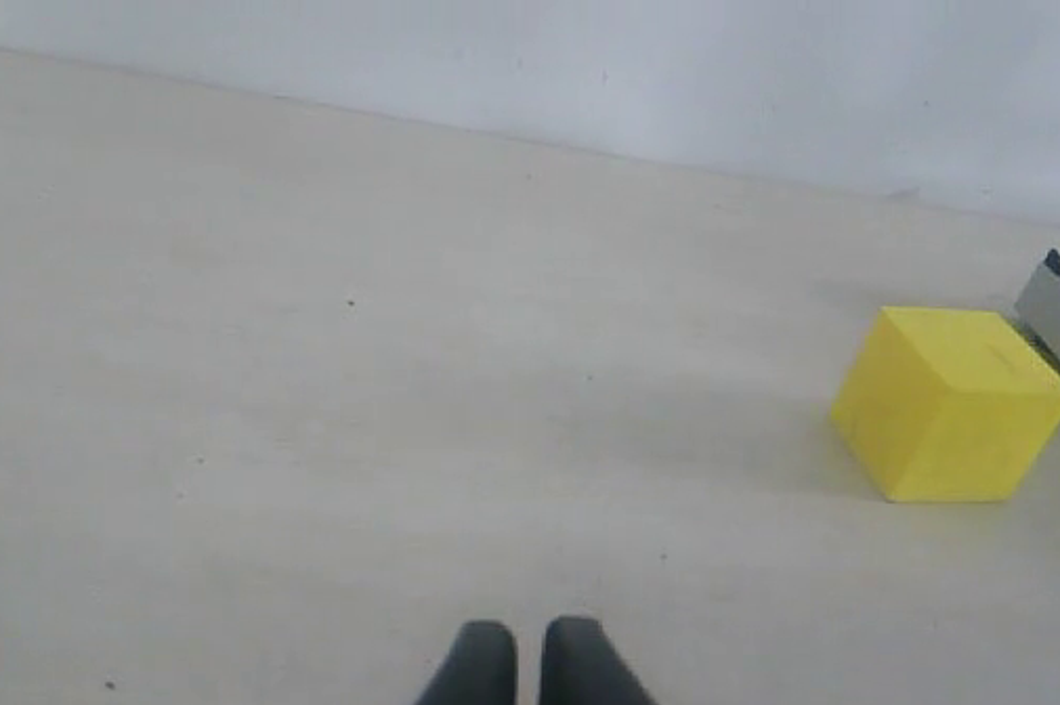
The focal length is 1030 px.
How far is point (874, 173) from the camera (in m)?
0.71
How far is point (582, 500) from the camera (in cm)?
39.9
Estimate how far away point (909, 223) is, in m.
0.69
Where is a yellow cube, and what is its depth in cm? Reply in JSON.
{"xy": [949, 408], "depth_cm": 41.3}
